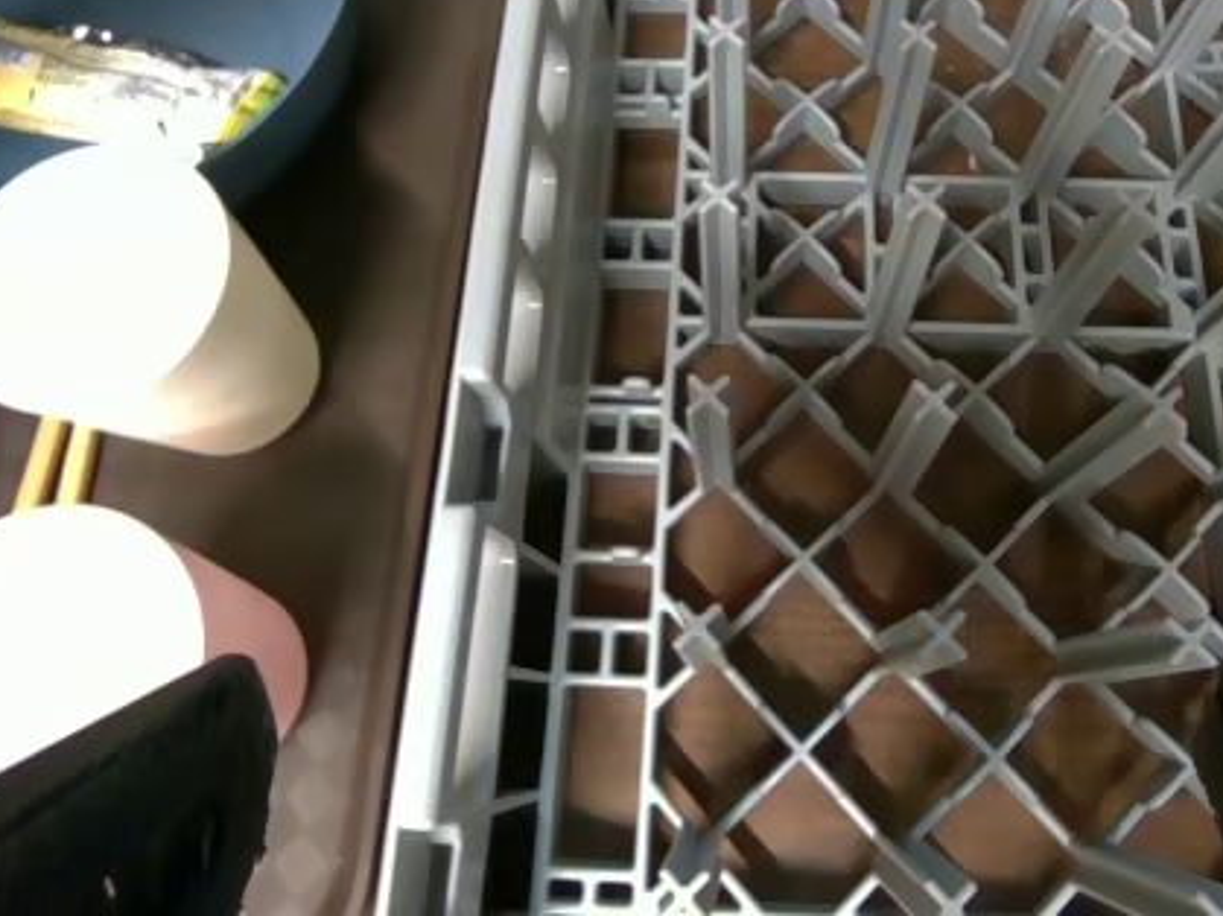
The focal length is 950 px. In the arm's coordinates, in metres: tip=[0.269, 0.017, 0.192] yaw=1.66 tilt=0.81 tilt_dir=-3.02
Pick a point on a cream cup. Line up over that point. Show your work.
Cream cup: at (118, 304)
Spot straight below the gripper: (743, 752)
Error right in the picture ≈ -0.157 m
Error up in the picture ≈ 0.104 m
Picture right, in the arm's axes = (cos(yaw), sin(yaw)) = (cos(1.66), sin(1.66)) = (-0.089, 0.996)
Picture up, in the arm's axes = (-sin(yaw), cos(yaw)) = (-0.996, -0.089)
Move = error right * picture right + error up * picture up = -0.157 * (-0.089, 0.996) + 0.104 * (-0.996, -0.089) = (-0.090, -0.166) m
New position = tip + move = (0.269, 0.017) + (-0.090, -0.166) = (0.179, -0.149) m
Distance to move = sqrt((-0.090)^2 + (-0.166)^2) = 0.189 m
Lined up to begin with (within 0.02 m)? 0.189 >= 0.02, so no
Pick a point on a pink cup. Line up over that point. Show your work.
Pink cup: at (42, 669)
Spot straight below the gripper: (743, 752)
Error right in the picture ≈ -0.154 m
Error up in the picture ≈ 0.015 m
Picture right, in the arm's axes = (cos(yaw), sin(yaw)) = (cos(1.66), sin(1.66)) = (-0.089, 0.996)
Picture up, in the arm's axes = (-sin(yaw), cos(yaw)) = (-0.996, -0.089)
Move = error right * picture right + error up * picture up = -0.154 * (-0.089, 0.996) + 0.015 * (-0.996, -0.089) = (-0.001, -0.155) m
New position = tip + move = (0.269, 0.017) + (-0.001, -0.155) = (0.268, -0.138) m
Distance to move = sqrt((-0.001)^2 + (-0.155)^2) = 0.155 m
Lined up to begin with (within 0.02 m)? 0.155 >= 0.02, so no
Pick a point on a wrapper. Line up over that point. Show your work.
Wrapper: at (89, 80)
Spot straight below the gripper: (743, 752)
Error right in the picture ≈ -0.225 m
Error up in the picture ≈ 0.215 m
Picture right, in the arm's axes = (cos(yaw), sin(yaw)) = (cos(1.66), sin(1.66)) = (-0.089, 0.996)
Picture up, in the arm's axes = (-sin(yaw), cos(yaw)) = (-0.996, -0.089)
Move = error right * picture right + error up * picture up = -0.225 * (-0.089, 0.996) + 0.215 * (-0.996, -0.089) = (-0.194, -0.243) m
New position = tip + move = (0.269, 0.017) + (-0.194, -0.243) = (0.075, -0.226) m
Distance to move = sqrt((-0.194)^2 + (-0.243)^2) = 0.311 m
Lined up to begin with (within 0.02 m)? 0.311 >= 0.02, so no
